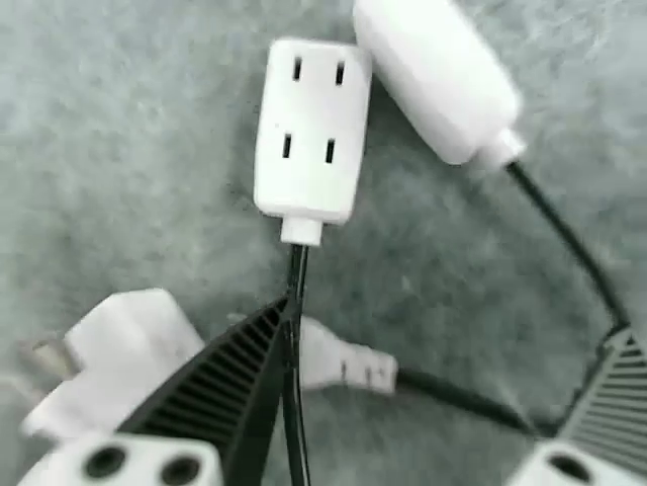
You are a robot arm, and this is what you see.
Question: To pick up the plug seen at (310,136), how wide is it across (inches)?
Answer: About 1.2 inches

Question: From where this photo was taken, how far away is the plug seen at (310,136) (inches)?
Answer: About 5.1 inches

Question: How big is the plug seen at (310,136) along its longest side (inches)?
Answer: About 2.3 inches

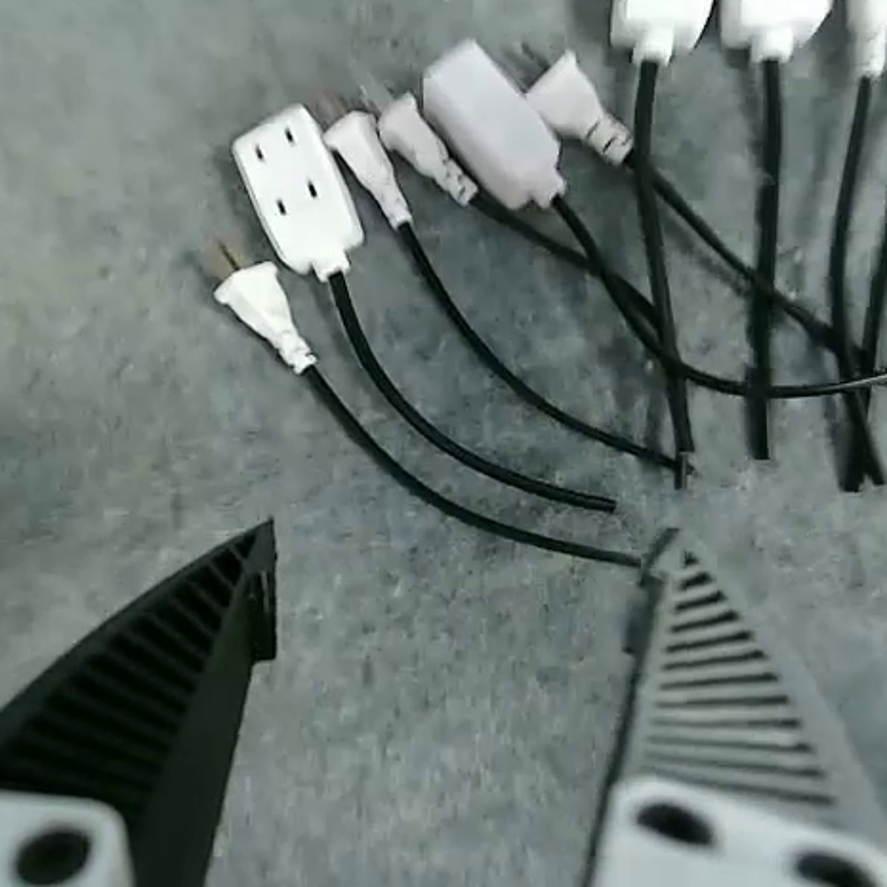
Question: From where this photo was taken, how far away is the plug seen at (250,290) (inches)?
Answer: About 11.3 inches

Question: How big is the white rectangular connector seen at (475,103) along its longest side (inches)?
Answer: About 2.3 inches

